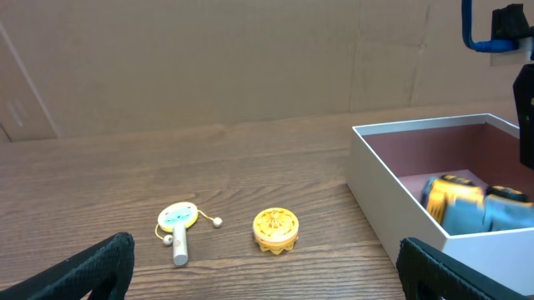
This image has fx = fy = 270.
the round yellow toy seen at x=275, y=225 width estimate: 4.8 cm.
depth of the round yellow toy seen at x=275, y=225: 30.5 cm.
